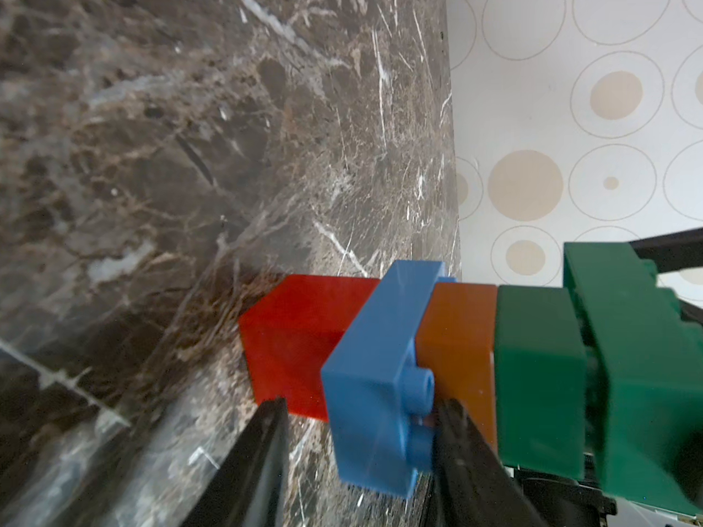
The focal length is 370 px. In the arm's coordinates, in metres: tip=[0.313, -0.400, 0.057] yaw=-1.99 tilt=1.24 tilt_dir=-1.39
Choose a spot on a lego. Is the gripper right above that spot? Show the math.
Lego: pixel (379, 389)
Going straight down, the gripper lands at: (357, 418)
Gap right in the image ≈ -0.010 m (as if seen from straight overhead; perspective puts the point's pixel right of the landing spot)
Gap up in the image ≈ 0.011 m
Image right, in the arm's axes = (cos(yaw), sin(yaw)) = (cos(-1.99), sin(-1.99)) = (-0.407, -0.913)
Image up, in the arm's axes = (-sin(yaw), cos(yaw)) = (0.913, -0.407)
Move = gap right × image right + gap up × image up = -0.010 × (-0.407, -0.913) + 0.011 × (0.913, -0.407) = (0.014, 0.005) m
New position = tip + move = (0.313, -0.400) + (0.014, 0.005) = (0.327, -0.395) m
Distance to move = √(0.014² + 0.005²) = 0.015 m
Lined up (within 0.02 m)? 0.015 < 0.02, so yes
